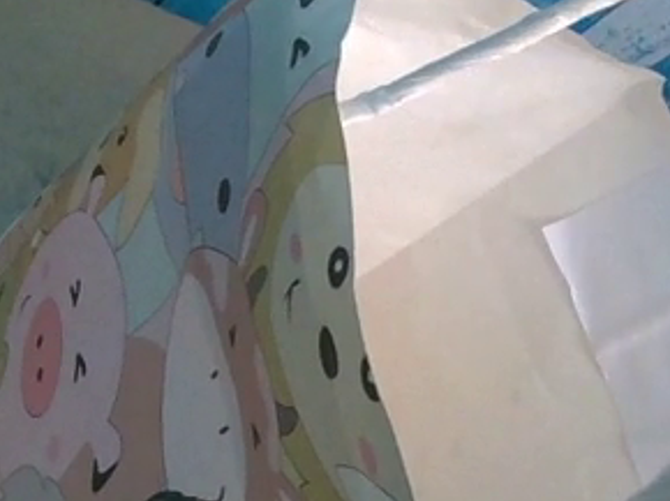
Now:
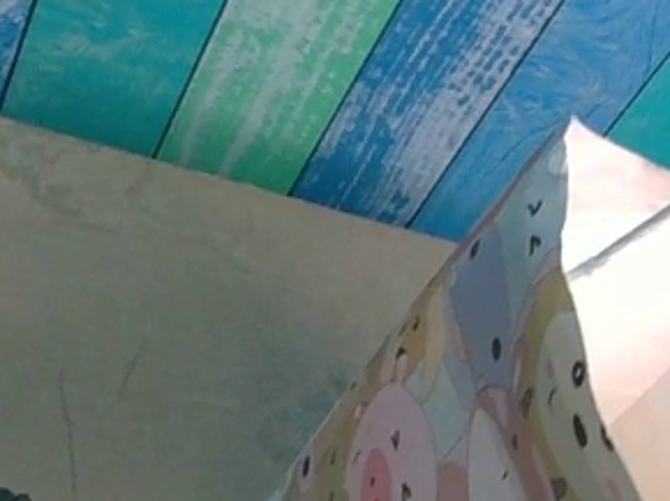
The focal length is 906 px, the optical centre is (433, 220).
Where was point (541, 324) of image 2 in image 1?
[293, 176]
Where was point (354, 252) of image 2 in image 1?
[85, 23]
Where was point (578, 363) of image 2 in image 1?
[340, 251]
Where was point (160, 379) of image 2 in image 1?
out of view
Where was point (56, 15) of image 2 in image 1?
out of view
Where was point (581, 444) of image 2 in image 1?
[328, 372]
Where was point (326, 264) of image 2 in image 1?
[47, 32]
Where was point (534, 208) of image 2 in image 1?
out of view
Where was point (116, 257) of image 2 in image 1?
out of view
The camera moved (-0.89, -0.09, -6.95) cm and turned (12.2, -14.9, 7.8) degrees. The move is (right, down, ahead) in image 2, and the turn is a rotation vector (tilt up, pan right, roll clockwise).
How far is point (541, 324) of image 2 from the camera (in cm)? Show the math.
In image 1: (293, 176)
Lens distortion: small
Without the rotation = (293, 176) rotated by (-12.2, 14.9, -7.8) degrees = (539, 374)
Shift in y = 374 - 324 = 50 px
Pixels from centre = 374 - 220 = 154 px
Depth = (focal length · move down - pixels from centre · move ahead) / shift = (906 · (-0.09) - 154 · (-6.95)) / 50 = (-81.54 - (-1070.3)) / 50 = 988.76 / 50 = 19.8 cm
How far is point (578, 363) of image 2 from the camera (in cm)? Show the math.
In image 1: (340, 251)
Lens distortion: small
Without the rotation = (340, 251) rotated by (-12.2, 14.9, -7.8) degrees = (597, 447)
Shift in y = 447 - 363 = 84 px
Pixels from centre = 447 - 220 = 227 px
Depth = (focal length · move down - pixels from centre · move ahead) / shift = (906 · (-0.09) - 227 · (-6.95)) / 84 = (-81.54 - (-1577.65)) / 84 = 1496.11 / 84 = 17.8 cm
